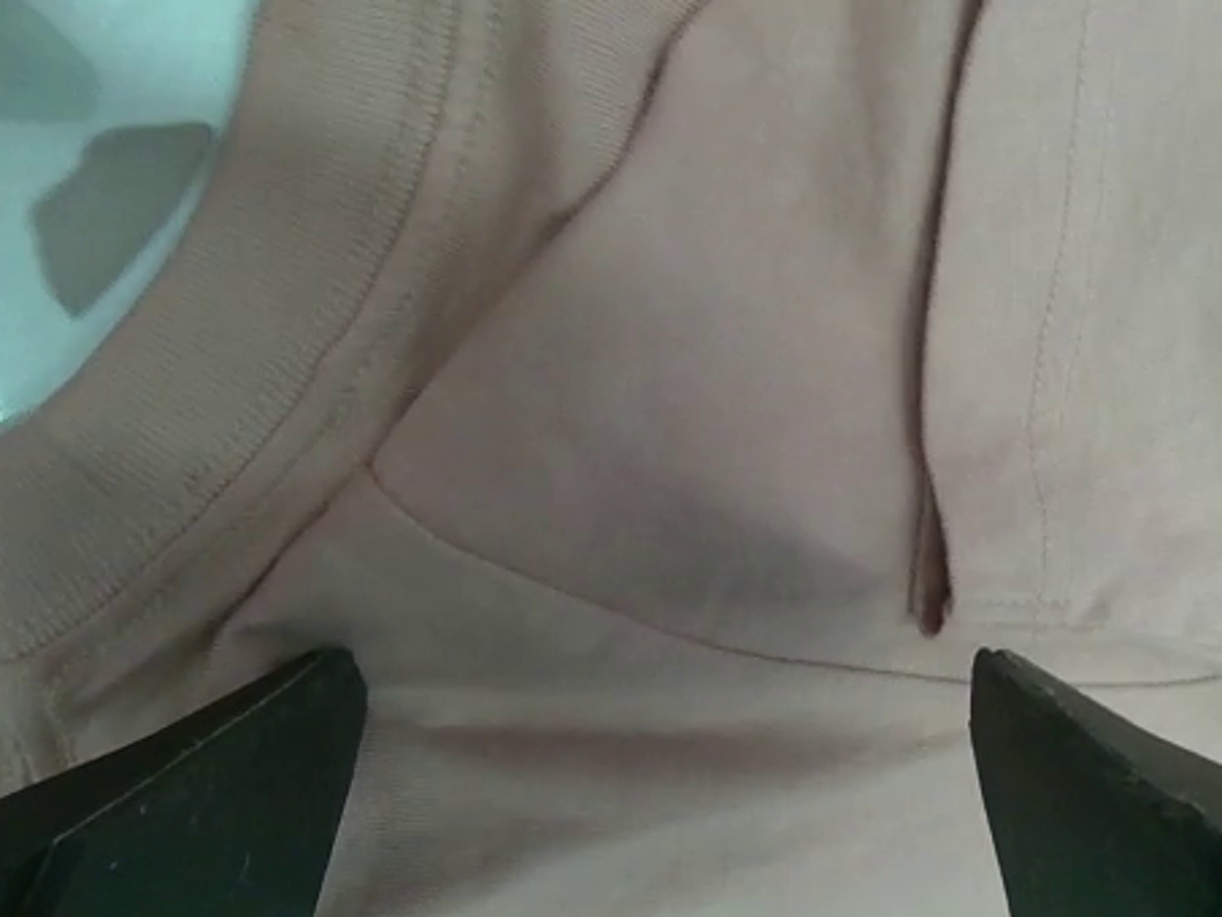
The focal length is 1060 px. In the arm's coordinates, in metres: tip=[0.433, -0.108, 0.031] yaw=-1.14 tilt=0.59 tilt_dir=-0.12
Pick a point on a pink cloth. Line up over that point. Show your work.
Pink cloth: at (739, 266)
Where the gripper would land: (633, 630)
Offset right in the picture ≈ 0.018 m
Offset up in the picture ≈ 0.053 m
Picture right, in the arm's axes = (cos(yaw), sin(yaw)) = (cos(-1.14), sin(-1.14)) = (0.418, -0.909)
Picture up, in the arm's axes = (-sin(yaw), cos(yaw)) = (0.909, 0.418)
Move = offset right × picture right + offset up × picture up = 0.018 × (0.418, -0.909) + 0.053 × (0.909, 0.418) = (0.056, 0.006) m
Target = tip + move = (0.433, -0.108) + (0.056, 0.006) = (0.489, -0.102) m
Distance to move = √(0.056² + 0.006²) = 0.056 m
Lined up to begin with (within 0.02 m)? 0.056 ≥ 0.02, so no
